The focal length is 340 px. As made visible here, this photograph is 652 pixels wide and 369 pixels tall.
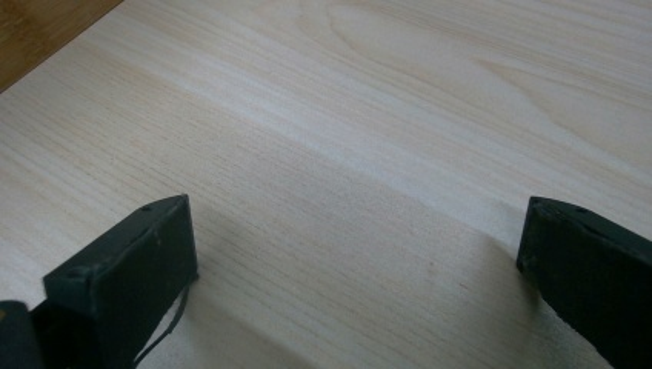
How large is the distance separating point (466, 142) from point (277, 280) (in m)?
0.079

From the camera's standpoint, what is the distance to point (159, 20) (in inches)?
5.92

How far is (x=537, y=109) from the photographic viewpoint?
0.402ft

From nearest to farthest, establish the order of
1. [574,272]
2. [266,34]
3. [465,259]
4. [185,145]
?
[574,272]
[465,259]
[185,145]
[266,34]

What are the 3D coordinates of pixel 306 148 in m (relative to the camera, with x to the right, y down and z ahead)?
(-0.007, -0.013, 0.117)

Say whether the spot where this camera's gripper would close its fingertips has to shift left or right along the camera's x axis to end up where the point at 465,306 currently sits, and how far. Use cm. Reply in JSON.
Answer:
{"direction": "right", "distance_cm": 3.0}

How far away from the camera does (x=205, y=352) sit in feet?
0.290

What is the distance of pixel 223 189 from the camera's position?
111 mm

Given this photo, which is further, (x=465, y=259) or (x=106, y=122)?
(x=106, y=122)

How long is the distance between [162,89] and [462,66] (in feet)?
0.392

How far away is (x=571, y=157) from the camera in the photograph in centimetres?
11.3

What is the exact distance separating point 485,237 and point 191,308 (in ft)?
0.291

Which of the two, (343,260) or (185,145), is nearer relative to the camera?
(343,260)

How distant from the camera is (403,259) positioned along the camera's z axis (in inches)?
3.88

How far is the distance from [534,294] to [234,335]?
0.084 m

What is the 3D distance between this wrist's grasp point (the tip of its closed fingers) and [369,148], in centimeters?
2.1

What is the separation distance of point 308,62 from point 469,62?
0.065 metres

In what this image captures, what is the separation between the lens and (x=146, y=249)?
6.3cm

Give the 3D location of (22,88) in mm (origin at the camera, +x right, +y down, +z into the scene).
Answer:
(-122, -38, 133)

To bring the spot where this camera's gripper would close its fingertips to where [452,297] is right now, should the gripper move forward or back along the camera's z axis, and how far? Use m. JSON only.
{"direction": "back", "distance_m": 0.019}

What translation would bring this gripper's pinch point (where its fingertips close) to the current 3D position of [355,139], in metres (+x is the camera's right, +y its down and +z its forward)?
(0.002, -0.022, 0.006)

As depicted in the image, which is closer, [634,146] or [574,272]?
[574,272]

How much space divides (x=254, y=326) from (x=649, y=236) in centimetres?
11.9

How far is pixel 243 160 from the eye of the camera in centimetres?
11.6

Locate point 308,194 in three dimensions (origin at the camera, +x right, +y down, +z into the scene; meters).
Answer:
(-0.006, 0.003, 0.109)

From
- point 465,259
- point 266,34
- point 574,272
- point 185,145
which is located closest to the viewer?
point 574,272

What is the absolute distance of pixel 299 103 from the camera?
12.6 centimetres
